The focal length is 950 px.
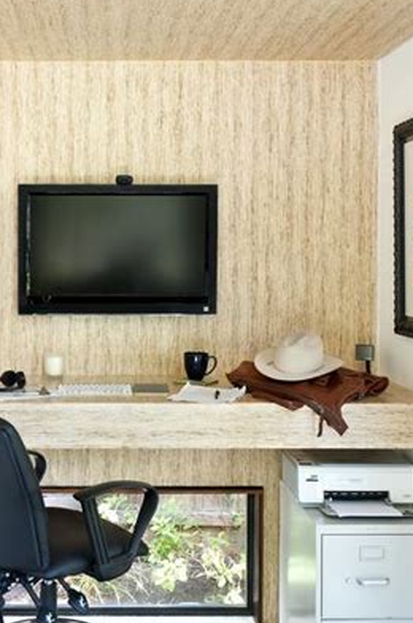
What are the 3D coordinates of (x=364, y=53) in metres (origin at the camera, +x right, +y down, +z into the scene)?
(0.62, -1.01, 3.86)

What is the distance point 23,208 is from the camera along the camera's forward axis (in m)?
3.86

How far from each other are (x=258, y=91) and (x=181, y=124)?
0.34 metres

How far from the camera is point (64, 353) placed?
3.95m

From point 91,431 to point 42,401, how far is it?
0.72 feet

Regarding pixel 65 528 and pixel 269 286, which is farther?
pixel 269 286

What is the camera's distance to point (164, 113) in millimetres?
3984

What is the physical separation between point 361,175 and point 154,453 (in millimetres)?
1443

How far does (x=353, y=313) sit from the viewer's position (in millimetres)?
4046

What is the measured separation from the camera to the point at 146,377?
395 cm

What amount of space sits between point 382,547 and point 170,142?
6.06 ft

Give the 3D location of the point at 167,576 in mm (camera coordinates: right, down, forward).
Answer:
(-166, 1143, 4011)

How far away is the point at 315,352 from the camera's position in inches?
138

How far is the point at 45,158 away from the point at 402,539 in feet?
6.80

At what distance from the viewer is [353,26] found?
3.44 metres

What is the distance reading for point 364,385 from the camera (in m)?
3.41

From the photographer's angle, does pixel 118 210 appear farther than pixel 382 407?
Yes

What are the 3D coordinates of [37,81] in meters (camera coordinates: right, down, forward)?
(-0.70, -0.94, 3.94)

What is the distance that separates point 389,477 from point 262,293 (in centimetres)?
101

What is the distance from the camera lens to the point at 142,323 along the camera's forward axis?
3.98 metres
